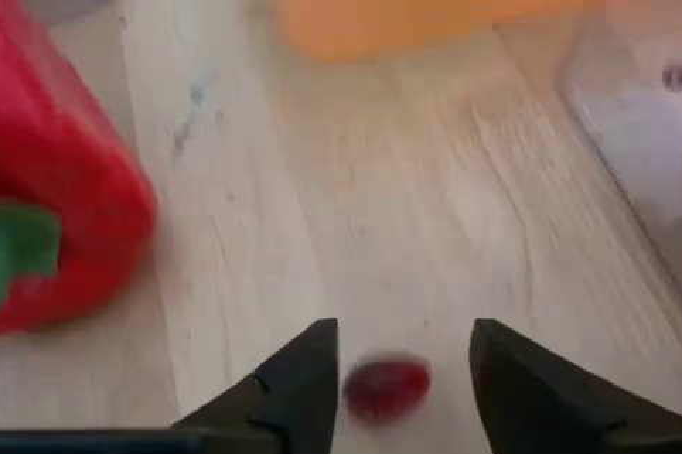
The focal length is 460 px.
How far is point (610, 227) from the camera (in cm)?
14.2
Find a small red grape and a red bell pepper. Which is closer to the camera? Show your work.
Small red grape: at (386, 386), depth ≈ 11.9 cm
Red bell pepper: at (2, 170), depth ≈ 8.6 cm
Compare the depths: 8.6 < 11.9
Answer: red bell pepper
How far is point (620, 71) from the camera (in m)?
0.168
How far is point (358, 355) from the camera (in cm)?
12.4
